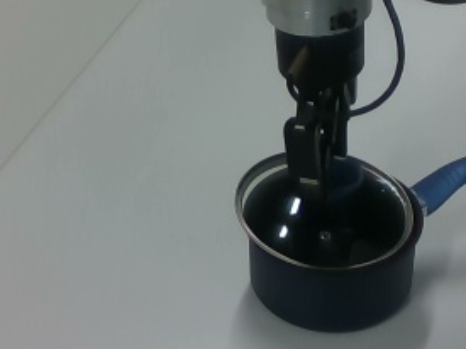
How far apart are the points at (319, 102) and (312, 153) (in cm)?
4.3
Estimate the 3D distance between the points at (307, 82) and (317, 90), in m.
0.011
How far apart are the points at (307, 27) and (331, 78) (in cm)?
5.6
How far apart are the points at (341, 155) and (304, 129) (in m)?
0.139
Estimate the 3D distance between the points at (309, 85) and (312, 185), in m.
0.100
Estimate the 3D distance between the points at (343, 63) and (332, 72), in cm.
1.1
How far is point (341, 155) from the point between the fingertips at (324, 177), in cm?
3.4
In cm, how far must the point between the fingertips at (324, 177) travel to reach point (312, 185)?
5.3
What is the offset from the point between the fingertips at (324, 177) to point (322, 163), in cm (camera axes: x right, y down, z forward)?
-1.0, -1.3, -6.3
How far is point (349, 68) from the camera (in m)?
0.849
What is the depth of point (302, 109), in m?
0.868
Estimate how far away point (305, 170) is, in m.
0.881
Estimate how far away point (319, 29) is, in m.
0.813
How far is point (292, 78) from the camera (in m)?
0.860
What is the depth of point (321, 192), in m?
0.917
